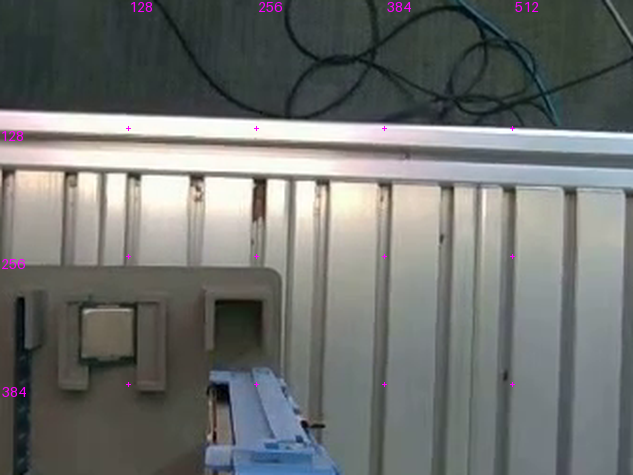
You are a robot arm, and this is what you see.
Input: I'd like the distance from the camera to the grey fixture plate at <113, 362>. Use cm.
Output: Roughly 44.9 centimeters.
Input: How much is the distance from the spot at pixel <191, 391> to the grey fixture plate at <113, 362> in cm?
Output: Roughly 5.1 centimeters.
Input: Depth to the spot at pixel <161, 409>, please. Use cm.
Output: Roughly 45.2 centimeters.
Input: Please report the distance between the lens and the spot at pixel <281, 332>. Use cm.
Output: Roughly 47.4 centimeters.
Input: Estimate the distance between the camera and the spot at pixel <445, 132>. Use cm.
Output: Roughly 49.2 centimeters.
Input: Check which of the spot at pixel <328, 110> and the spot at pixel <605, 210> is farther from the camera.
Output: The spot at pixel <328, 110>.
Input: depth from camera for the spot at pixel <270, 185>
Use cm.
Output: Roughly 47.7 centimeters.
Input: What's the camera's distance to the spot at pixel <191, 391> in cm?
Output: Roughly 45.4 centimeters.
